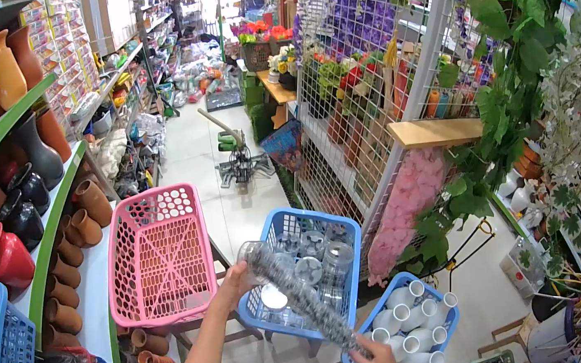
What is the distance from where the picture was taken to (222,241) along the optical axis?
1.664 m

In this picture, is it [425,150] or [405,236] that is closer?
[425,150]

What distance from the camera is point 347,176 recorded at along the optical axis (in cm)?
109.7

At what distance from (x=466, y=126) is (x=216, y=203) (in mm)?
1736

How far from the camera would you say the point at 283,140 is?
1.505 meters

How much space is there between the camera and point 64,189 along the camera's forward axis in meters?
0.631

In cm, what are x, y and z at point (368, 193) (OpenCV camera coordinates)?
(30.8, 4.5, 97.3)

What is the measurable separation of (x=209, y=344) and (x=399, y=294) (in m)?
0.679

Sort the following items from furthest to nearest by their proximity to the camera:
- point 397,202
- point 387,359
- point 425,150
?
point 397,202
point 425,150
point 387,359

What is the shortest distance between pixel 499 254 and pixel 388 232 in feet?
5.446

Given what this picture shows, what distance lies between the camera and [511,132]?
20.26 inches

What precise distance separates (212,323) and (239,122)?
255.1 cm

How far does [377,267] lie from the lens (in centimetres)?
90.2

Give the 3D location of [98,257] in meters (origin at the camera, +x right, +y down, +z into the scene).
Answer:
(-0.848, 0.313, 0.839)

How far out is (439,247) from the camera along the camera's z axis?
849mm

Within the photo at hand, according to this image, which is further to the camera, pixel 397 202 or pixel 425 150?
pixel 397 202

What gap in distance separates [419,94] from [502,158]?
1.181 feet

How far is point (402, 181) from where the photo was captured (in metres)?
0.698

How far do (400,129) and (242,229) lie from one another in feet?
4.562

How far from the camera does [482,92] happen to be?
0.441 m

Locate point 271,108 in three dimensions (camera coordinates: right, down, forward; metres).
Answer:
(-0.170, -0.657, 2.188)

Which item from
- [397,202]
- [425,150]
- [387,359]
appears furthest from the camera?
[397,202]

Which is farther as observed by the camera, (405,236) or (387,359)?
(405,236)
